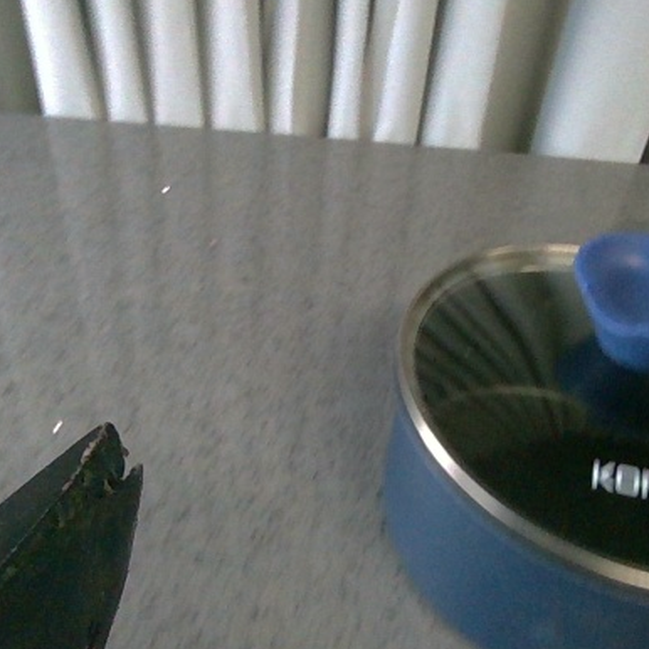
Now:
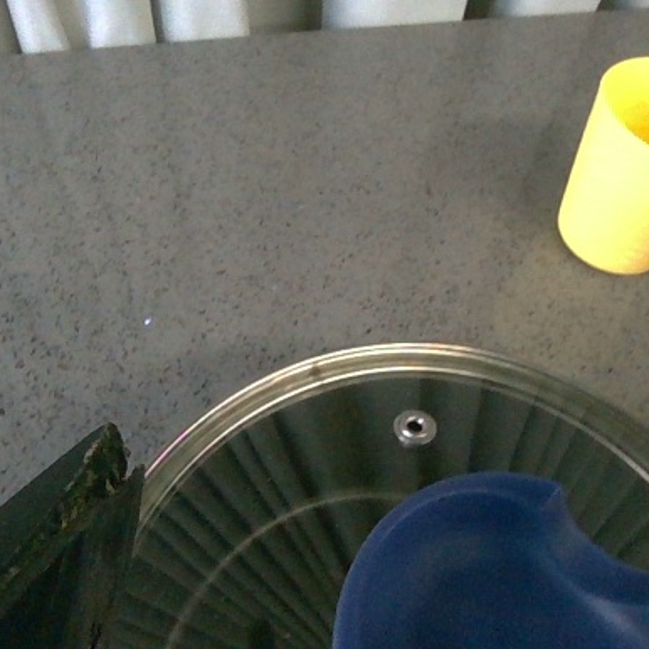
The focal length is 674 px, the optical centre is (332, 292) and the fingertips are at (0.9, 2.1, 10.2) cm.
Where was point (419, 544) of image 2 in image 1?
[603, 257]
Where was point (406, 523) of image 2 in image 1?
[593, 247]
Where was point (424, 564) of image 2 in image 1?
[614, 266]
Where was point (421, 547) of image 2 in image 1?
[604, 258]
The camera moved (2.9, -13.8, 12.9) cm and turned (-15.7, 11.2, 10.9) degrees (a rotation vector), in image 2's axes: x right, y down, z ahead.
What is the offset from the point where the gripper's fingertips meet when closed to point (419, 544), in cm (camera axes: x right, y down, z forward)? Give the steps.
Same point in image 1: (603, 257)
Lens distortion: small
With the camera's turn undone = (603, 257) rotated by (15.7, -11.2, -10.9) degrees = (442, 33)
Shift in y = 33 - 544 = -511 px
Pixels from centre = 33 - 292 = -259 px
Depth = (focal length * move down - pixels from centre * move ahead) / shift = (674 * (-13.8) - (-259) * 12.9) / (-511) = (-9301.2 - (-3341.1)) / (-511) = -5960.1 / (-511) = 11.7 cm
Right of the camera = (x - centre x) * depth / focal length = (419 - 332) * 11.7 / 674 = 1.5 cm
Down from the camera = (y - centre y) * depth / focal length = (544 - 292) * 11.7 / 674 = 4.4 cm
Offset = (right, down, depth) - fingertips = (1.5, 4.4, 11.7) - (0.9, 2.1, 10.2) = (0.6, 2.3, 1.5) cm
Between the fingers? no
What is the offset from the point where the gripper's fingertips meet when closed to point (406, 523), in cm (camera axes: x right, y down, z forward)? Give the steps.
Same point in image 1: (593, 247)
Lens distortion: small
With the camera's turn undone = (593, 247) rotated by (15.7, -11.2, -10.9) degrees = (432, 23)
Shift in y = 23 - 523 = -500 px
Pixels from centre = 23 - 292 = -269 px
Depth = (focal length * move down - pixels from centre * move ahead) / shift = (674 * (-13.8) - (-269) * 12.9) / (-500) = (-9301.2 - (-3470.1)) / (-500) = -5831.1 / (-500) = 11.7 cm
Right of the camera = (x - centre x) * depth / focal length = (406 - 332) * 11.7 / 674 = 1.3 cm
Down from the camera = (y - centre y) * depth / focal length = (523 - 292) * 11.7 / 674 = 4.0 cm
Offset = (right, down, depth) - fingertips = (1.3, 4.0, 11.7) - (0.9, 2.1, 10.2) = (0.4, 1.9, 1.5) cm
Between the fingers? no
